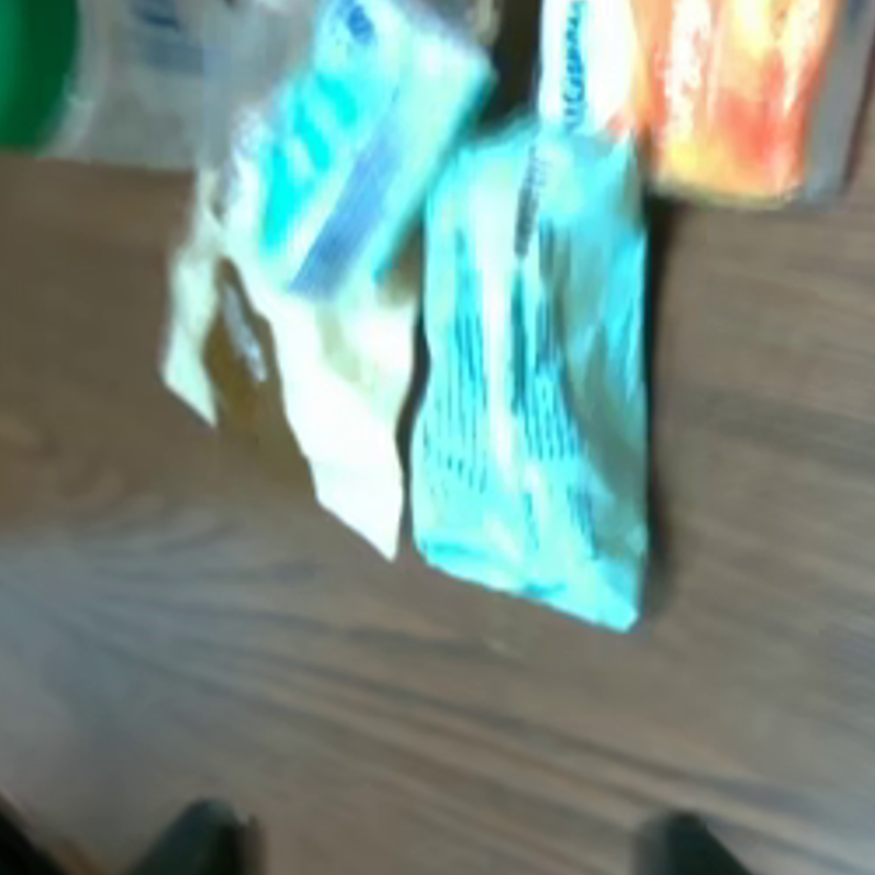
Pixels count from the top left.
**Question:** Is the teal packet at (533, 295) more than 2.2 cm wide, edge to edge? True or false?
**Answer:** true

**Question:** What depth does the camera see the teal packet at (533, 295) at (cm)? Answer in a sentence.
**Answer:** The range from the camera to the teal packet at (533, 295) is 26.5 cm.

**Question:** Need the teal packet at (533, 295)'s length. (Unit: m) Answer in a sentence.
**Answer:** Physically, the teal packet at (533, 295) is about 0.118 m in length.

